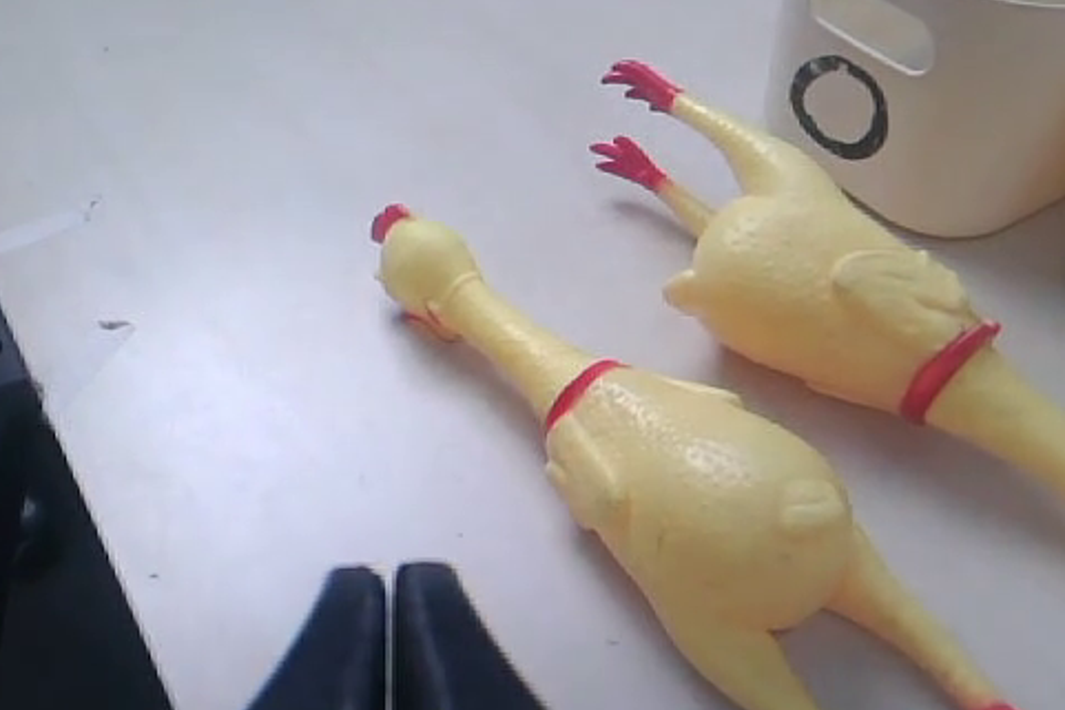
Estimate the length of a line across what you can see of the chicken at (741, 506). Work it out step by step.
Physical span ≈ 8.2 cm
Endpoints: (644, 591), (810, 447)
Apparent span = √((810 - 644)² + (591 - 447)²) = 220 px
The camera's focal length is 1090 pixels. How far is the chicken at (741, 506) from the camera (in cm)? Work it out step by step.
Distance = focal length · physical span / apparent span = 1090 · 8.2 / 220 = 40.6 cm
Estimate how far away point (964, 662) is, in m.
0.406
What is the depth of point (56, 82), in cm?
74.4
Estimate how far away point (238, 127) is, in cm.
69.5
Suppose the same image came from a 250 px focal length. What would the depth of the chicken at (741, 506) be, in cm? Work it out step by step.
Distance = focal length · physical span / apparent span = 250 · 8.2 / 220 = 9.3 cm
